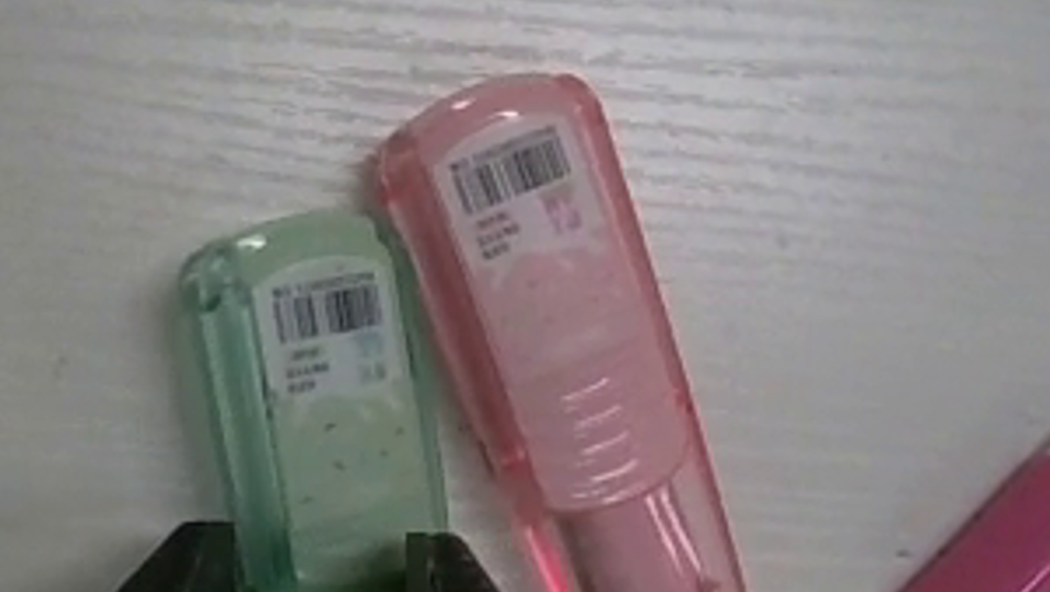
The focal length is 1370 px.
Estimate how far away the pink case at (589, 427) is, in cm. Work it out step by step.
Real span ≈ 2.5 cm
Opposite edges: (489, 459), (689, 396)
Span in the image = √((689 - 489)² + (459 - 396)²) = 210 px
Distance from the camera = focal length × real span / span in the image = 1370 × 2.5 / 210 = 16.3 cm
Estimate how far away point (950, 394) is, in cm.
17.5
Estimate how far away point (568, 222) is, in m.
0.152
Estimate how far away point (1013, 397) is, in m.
0.177
